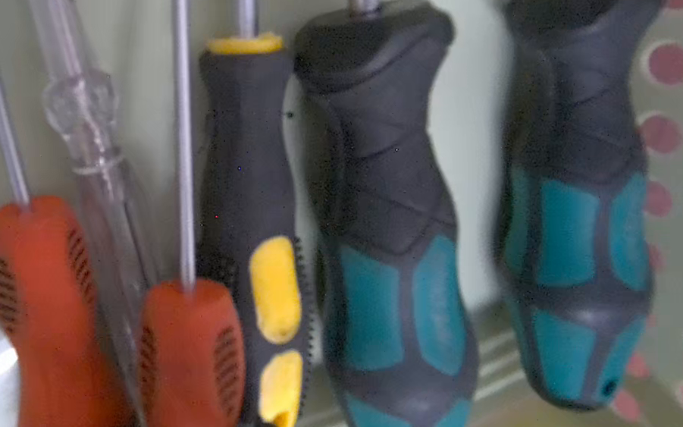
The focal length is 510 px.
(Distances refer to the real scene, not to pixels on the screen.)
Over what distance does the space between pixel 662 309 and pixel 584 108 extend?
56mm

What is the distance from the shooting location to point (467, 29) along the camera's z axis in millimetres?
125

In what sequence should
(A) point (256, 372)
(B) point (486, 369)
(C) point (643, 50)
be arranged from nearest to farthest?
(A) point (256, 372), (C) point (643, 50), (B) point (486, 369)

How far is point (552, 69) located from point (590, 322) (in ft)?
0.17

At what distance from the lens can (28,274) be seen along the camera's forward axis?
82 millimetres

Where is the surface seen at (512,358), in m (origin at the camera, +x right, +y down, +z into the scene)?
(0.047, 0.039, 0.177)

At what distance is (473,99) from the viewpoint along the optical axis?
0.439 feet

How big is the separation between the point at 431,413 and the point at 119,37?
95 millimetres

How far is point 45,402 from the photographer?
9.0cm

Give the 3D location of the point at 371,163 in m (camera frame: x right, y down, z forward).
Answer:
(0.004, -0.009, 0.101)

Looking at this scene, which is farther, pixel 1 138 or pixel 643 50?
pixel 643 50

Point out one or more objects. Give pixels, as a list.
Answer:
- orange-handled screwdriver (185, 361)

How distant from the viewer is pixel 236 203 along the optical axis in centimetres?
9.4

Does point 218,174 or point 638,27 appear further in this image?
point 638,27

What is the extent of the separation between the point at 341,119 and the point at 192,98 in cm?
3.0

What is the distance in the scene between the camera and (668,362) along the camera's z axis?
0.507ft

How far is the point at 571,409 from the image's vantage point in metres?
0.15

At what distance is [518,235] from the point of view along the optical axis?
0.14 m
